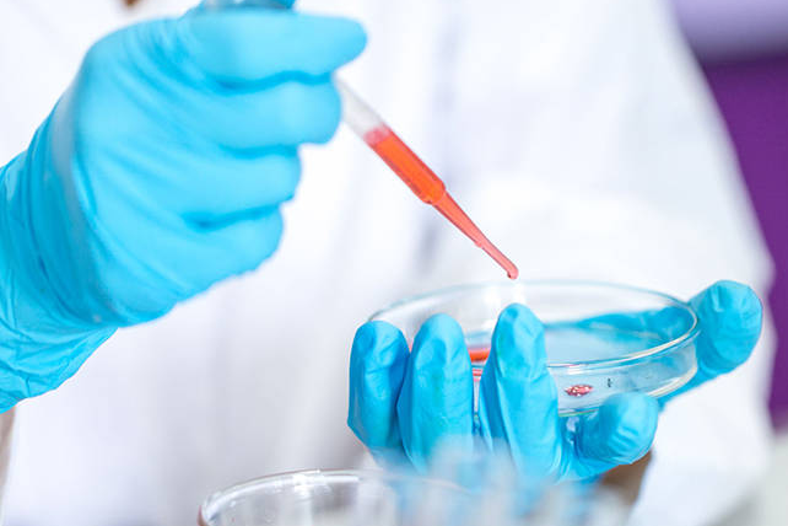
The blue nitrile glove @ x=517, y=392 — depth? I need it in cm. -> 54.8 cm
How far away does the glass petri dish sit from the point where this was shot? I need it in cm. -> 63.8 cm
Who is nearer to the camera, the spot at pixel x=209, y=68 or the spot at pixel x=243, y=388? -> The spot at pixel x=209, y=68
Can you tell how far the pipette is from the camera? I need it in cm. -> 58.1 cm
How much distance lies between the spot at pixel x=243, y=388 and the blue nitrile glove @ x=517, y=392, point to point? I need it in cm. -> 34.6 cm
